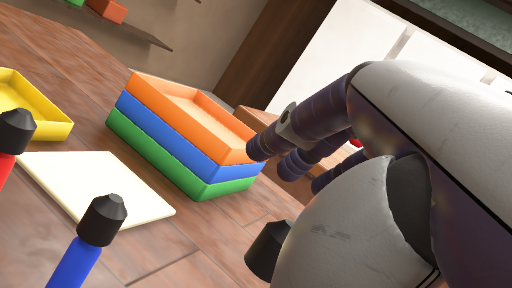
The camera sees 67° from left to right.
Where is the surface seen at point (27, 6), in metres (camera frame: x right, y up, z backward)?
(-2.097, 1.262, -3.554)

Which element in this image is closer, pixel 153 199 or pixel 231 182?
pixel 153 199

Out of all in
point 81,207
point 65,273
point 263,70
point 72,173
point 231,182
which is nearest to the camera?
point 65,273

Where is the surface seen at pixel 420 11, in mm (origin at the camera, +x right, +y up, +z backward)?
(2204, 1775, -5188)

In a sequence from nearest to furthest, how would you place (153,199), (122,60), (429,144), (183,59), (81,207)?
(429,144) → (81,207) → (153,199) → (122,60) → (183,59)

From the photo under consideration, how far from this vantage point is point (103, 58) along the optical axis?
41.40 inches

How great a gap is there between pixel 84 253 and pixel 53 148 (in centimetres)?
29.4

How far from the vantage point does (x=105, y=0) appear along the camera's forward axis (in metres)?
3.900

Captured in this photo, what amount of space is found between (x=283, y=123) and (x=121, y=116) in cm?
51.9

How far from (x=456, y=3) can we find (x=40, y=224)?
18.817ft

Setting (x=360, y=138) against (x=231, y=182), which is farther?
(x=231, y=182)

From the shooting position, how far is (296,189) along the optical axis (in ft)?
5.658

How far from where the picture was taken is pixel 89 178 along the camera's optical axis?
462 millimetres

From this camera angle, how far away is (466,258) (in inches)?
2.43

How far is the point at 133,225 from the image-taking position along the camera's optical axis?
43.7 centimetres

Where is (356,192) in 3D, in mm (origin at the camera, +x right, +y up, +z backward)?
(21, -10, -83)

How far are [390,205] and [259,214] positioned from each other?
64.1 centimetres

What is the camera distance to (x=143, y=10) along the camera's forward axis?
4.720m

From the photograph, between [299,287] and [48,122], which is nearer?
[299,287]

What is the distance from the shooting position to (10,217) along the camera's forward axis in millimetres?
345

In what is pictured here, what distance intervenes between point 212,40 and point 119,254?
245.03 inches

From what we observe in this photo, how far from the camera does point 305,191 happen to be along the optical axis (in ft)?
5.610

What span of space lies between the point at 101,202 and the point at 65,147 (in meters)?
0.313
